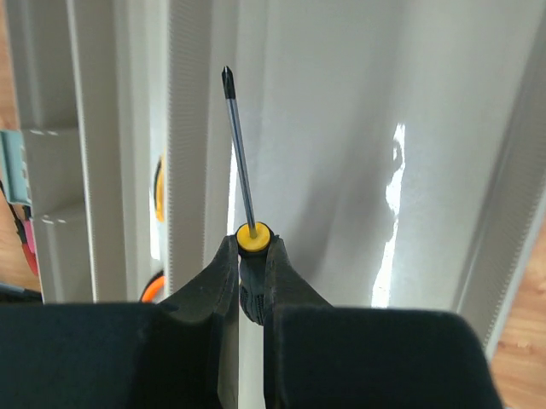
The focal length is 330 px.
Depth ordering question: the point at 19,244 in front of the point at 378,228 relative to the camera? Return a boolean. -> false
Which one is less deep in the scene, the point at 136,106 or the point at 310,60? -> the point at 310,60
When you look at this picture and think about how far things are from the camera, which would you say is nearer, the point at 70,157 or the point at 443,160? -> the point at 443,160
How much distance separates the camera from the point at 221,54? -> 18.0 centimetres
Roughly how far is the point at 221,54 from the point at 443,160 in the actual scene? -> 13.0 centimetres
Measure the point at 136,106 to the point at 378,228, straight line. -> 22.3 centimetres
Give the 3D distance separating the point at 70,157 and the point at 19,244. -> 27.8 centimetres
